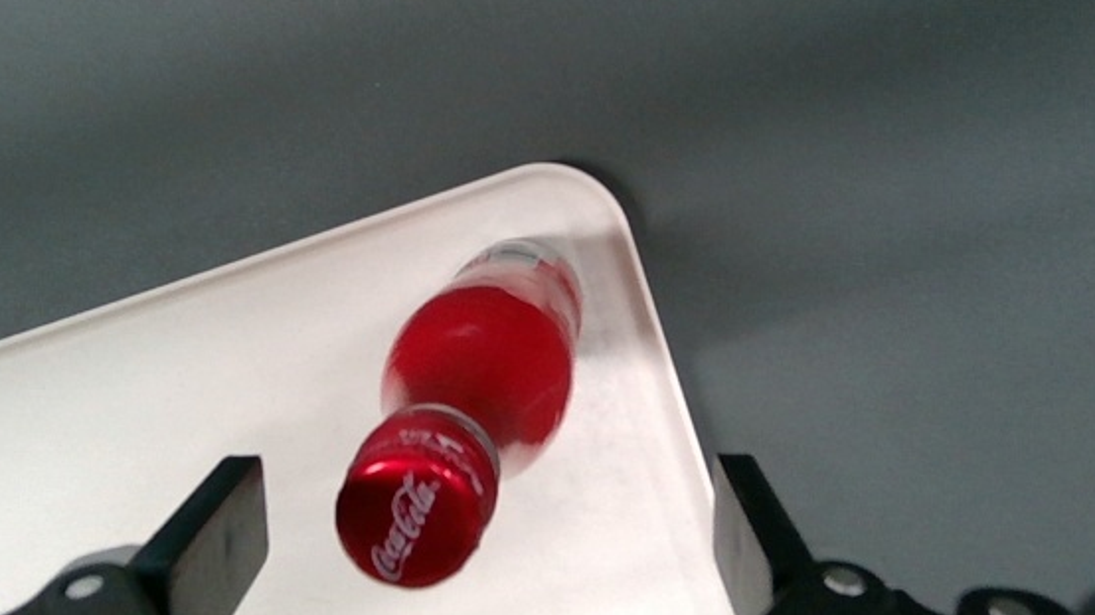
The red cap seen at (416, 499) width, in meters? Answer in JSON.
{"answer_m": 0.03}
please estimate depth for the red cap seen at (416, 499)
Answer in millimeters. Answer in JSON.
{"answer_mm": 140}
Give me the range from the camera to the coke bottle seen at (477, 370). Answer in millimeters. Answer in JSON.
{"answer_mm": 184}
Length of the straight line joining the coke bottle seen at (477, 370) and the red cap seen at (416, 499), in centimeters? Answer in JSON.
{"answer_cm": 5}
